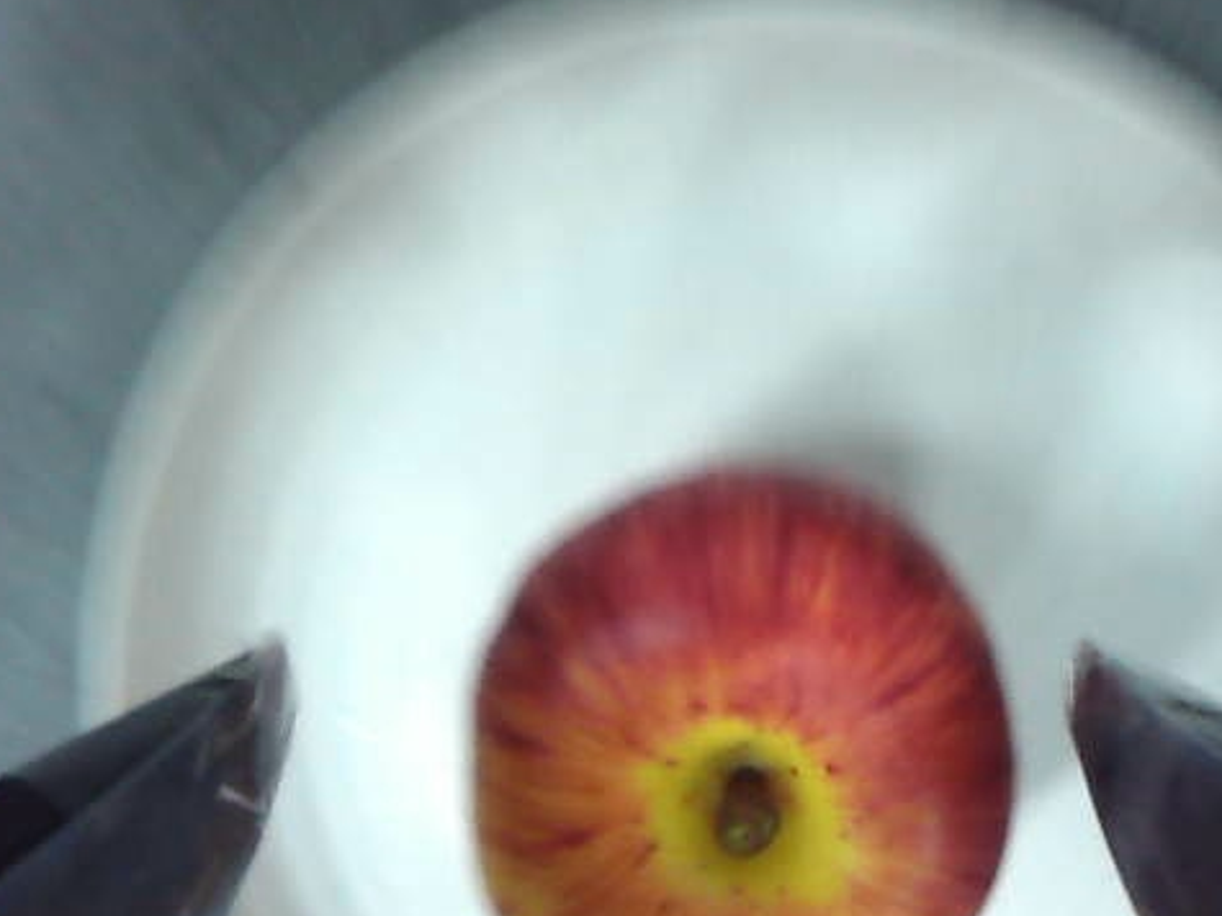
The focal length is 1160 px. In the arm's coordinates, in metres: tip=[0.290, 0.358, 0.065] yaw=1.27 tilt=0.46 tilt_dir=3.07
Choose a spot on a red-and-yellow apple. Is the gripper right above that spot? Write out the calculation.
Red-and-yellow apple: pixel (742, 734)
Where the gripper would land: (685, 673)
Offset right in the picture ≈ 0.008 m
Offset up in the picture ≈ -0.005 m
Picture right, in the arm's axes = (cos(yaw), sin(yaw)) = (cos(1.27), sin(1.27)) = (0.296, 0.955)
Picture up, in the arm's axes = (-sin(yaw), cos(yaw)) = (-0.955, 0.296)
Move = offset right * picture right + offset up * picture up = 0.008 * (0.296, 0.955) + (-0.005) * (-0.955, 0.296) = (0.007, 0.006) m
Goal = tip + move = (0.290, 0.358) + (0.007, 0.006) = (0.297, 0.364) m
Distance to move = sqrt(0.007^2 + 0.006^2) = 0.009 m
Lined up (within 0.02 m)? 0.009 < 0.02, so yes
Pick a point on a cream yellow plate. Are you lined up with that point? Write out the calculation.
Cream yellow plate: pixel (356, 348)
Where the gripper would land: (685, 673)
Offset right in the picture ≈ -0.062 m
Offset up in the picture ≈ 0.047 m
Picture right, in the arm's axes = (cos(yaw), sin(yaw)) = (cos(1.27), sin(1.27)) = (0.296, 0.955)
Picture up, in the arm's axes = (-sin(yaw), cos(yaw)) = (-0.955, 0.296)
Move = offset right * picture right + offset up * picture up = -0.062 * (0.296, 0.955) + 0.047 * (-0.955, 0.296) = (-0.063, -0.045) m
Goal = tip + move = (0.290, 0.358) + (-0.063, -0.045) = (0.227, 0.313) m
Distance to move = sqrt((-0.063)^2 + (-0.045)^2) = 0.077 m
Lined up (within 0.02 m)? 0.077 >= 0.02, so no
